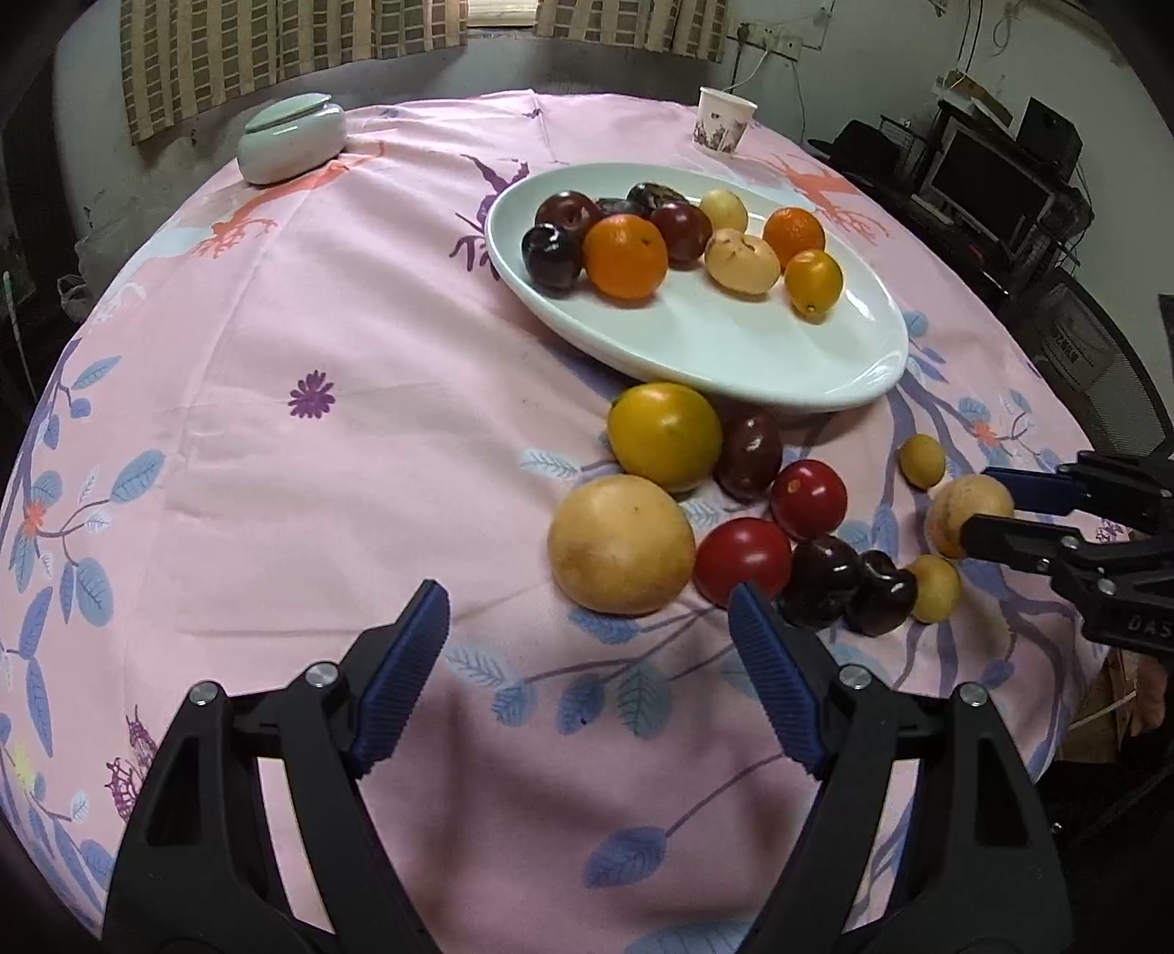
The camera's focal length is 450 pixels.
> Turn the picture upside down. Is the white jar now to the left or right of the paper cup?
Right.
> Relative to the paper cup, does the tan round fruit at pixel (621, 548) belong to the background or the foreground of the shot?
The foreground.
> If the tan round fruit at pixel (621, 548) is towed to the right on screen, is it being pulled toward the white jar?
No.
> Towing the tan round fruit at pixel (621, 548) and the paper cup away from the lens together, is the paper cup the trailing one?
No.
